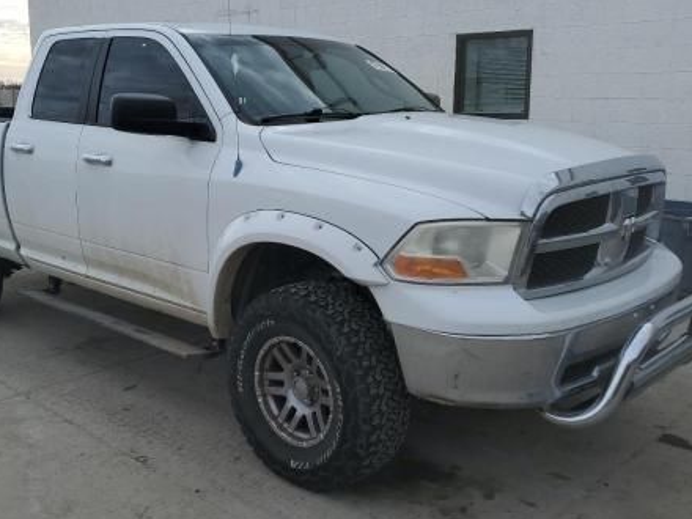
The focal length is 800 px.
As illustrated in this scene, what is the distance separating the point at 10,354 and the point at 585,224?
143 inches

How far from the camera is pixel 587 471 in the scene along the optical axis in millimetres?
3777

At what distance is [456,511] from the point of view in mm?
3369

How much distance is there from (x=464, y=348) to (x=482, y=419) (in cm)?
158

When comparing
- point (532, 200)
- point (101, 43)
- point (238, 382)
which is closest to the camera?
point (532, 200)

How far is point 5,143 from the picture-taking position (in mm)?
4818

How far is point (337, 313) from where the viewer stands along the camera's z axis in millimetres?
3191

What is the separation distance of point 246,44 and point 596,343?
2.31 metres

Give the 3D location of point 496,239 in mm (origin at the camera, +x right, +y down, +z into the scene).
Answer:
(539, -71, 2943)

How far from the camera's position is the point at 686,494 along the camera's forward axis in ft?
11.8

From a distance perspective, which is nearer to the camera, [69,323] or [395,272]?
[395,272]

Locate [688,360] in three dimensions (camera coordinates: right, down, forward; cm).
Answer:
(147, 44, 359)

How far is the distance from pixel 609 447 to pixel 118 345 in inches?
122

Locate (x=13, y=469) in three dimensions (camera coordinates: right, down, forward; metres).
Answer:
(-1.50, 0.95, 3.56)

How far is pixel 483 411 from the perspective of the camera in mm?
4432

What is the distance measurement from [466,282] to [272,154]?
1052 mm

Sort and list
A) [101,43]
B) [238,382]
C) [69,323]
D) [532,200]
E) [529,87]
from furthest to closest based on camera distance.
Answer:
1. [529,87]
2. [69,323]
3. [101,43]
4. [238,382]
5. [532,200]

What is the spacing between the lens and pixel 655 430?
4249 mm

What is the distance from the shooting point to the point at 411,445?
3.97 metres

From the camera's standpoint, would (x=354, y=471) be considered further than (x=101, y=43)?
No

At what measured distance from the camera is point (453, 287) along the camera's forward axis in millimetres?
2957

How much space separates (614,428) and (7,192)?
12.3 feet

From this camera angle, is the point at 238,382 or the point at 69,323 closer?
the point at 238,382
